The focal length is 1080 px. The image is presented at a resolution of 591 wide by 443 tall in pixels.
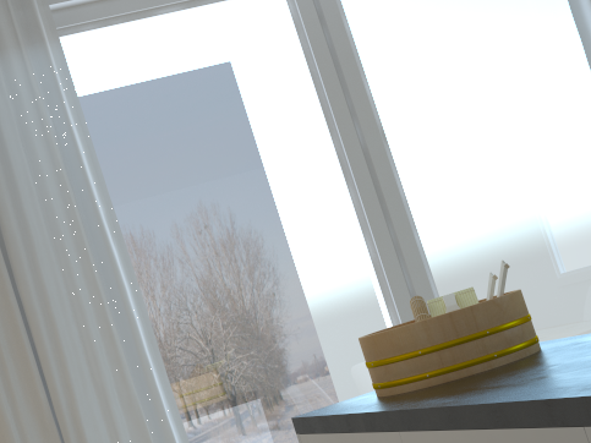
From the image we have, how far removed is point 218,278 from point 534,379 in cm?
204

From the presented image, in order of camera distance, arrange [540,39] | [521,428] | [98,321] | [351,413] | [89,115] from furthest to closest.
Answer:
[540,39] → [89,115] → [98,321] → [351,413] → [521,428]

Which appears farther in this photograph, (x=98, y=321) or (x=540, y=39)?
(x=540, y=39)

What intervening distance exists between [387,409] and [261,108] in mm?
2037

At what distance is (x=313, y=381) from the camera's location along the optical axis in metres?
3.81

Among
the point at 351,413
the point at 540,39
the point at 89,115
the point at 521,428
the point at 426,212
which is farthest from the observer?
the point at 540,39

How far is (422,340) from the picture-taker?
2.32 meters

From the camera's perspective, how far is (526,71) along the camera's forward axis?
4326 mm

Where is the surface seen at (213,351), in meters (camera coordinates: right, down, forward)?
(-0.28, 0.45, 3.72)

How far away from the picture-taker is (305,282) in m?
3.87

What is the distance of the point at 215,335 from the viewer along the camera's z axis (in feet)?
12.2

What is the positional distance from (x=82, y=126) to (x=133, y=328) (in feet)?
2.34

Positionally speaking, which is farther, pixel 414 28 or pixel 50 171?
pixel 414 28

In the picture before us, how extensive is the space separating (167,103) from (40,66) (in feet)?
1.58

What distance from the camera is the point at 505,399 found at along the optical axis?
168 centimetres

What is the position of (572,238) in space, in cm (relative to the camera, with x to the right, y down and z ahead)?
(104, 6, 424)

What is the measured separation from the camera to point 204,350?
3707mm

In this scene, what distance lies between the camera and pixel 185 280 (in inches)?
147

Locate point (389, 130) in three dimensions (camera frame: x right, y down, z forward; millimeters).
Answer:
(344, -337, 4093)

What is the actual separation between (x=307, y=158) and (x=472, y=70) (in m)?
0.77

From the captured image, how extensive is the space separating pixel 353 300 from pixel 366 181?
435 millimetres

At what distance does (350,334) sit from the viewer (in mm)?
3886

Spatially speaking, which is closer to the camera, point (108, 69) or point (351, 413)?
point (351, 413)
